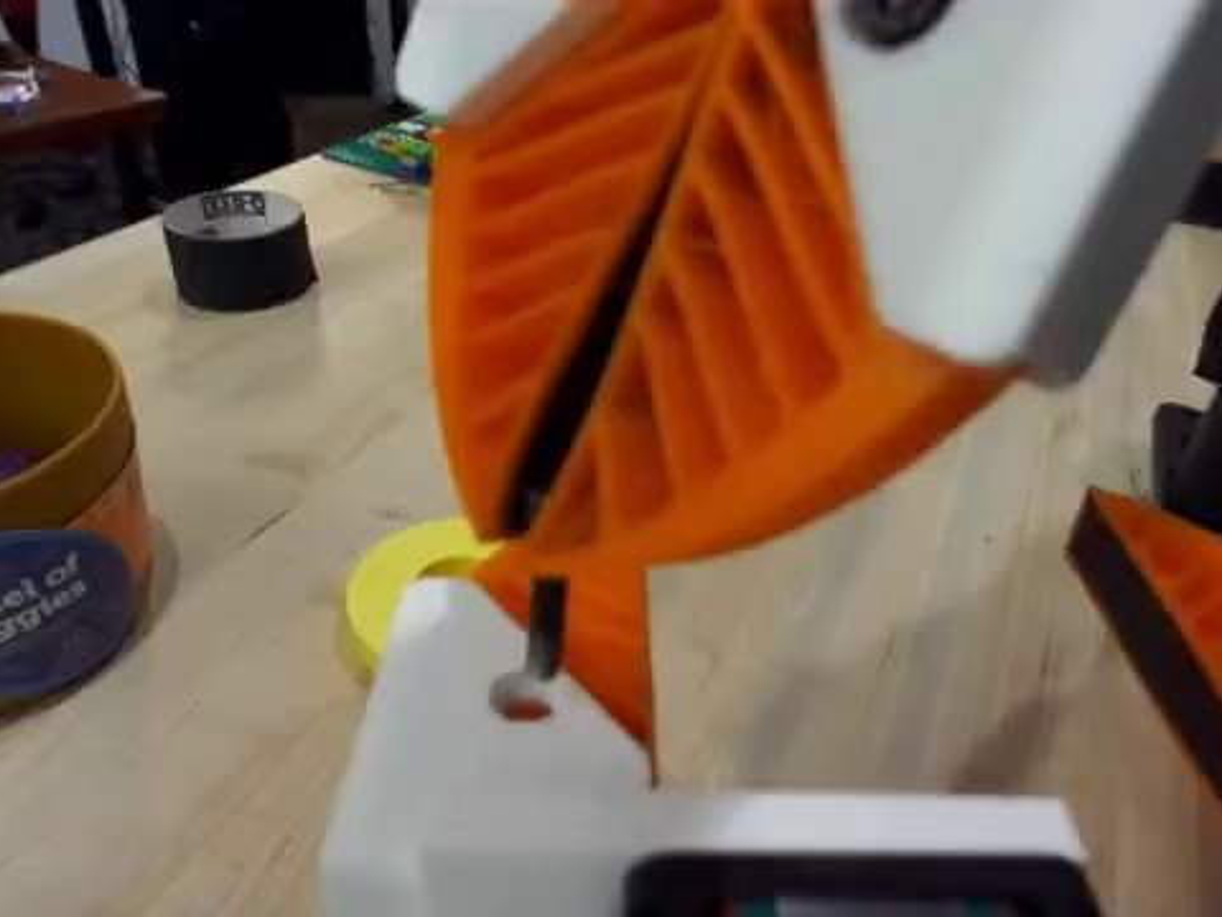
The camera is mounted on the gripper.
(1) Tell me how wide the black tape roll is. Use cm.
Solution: 8.1 cm.
